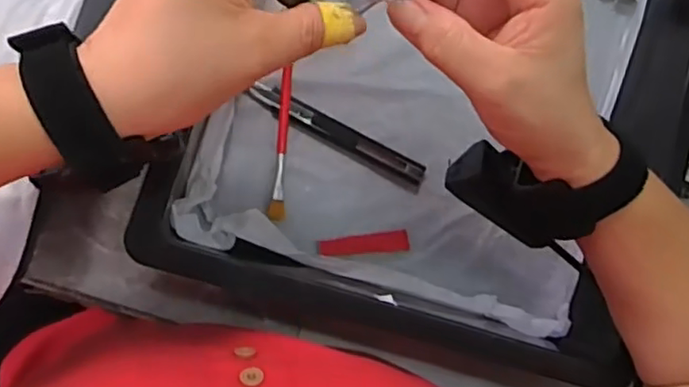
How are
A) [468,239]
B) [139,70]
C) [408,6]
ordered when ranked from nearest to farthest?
[139,70] → [408,6] → [468,239]

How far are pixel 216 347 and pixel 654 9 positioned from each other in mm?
380

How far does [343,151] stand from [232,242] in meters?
0.109

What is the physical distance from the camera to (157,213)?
341 millimetres

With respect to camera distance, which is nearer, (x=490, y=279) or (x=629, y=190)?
(x=629, y=190)

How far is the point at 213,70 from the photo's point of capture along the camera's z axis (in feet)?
0.777

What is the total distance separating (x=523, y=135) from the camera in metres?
0.278

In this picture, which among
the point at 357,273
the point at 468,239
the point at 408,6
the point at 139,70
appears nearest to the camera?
the point at 139,70

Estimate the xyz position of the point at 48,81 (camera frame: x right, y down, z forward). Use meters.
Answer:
(-0.107, -0.041, 0.229)

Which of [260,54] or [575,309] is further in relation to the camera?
[575,309]

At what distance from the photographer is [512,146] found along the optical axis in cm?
28.3

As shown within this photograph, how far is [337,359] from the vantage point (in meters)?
0.333

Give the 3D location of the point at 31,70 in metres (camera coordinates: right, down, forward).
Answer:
(-0.114, -0.045, 0.231)

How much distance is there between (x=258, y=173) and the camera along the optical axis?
43.1 cm

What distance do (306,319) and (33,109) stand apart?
262 millimetres

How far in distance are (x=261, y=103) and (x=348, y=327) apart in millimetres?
168

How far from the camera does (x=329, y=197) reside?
0.439 m

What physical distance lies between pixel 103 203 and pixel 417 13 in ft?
0.847

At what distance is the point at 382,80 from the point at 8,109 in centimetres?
27.4

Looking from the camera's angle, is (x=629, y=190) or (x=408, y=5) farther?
(x=629, y=190)

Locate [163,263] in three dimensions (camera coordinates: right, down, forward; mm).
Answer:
(-100, 39, 350)

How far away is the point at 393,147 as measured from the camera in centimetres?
44.3

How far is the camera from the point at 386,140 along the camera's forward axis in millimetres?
442
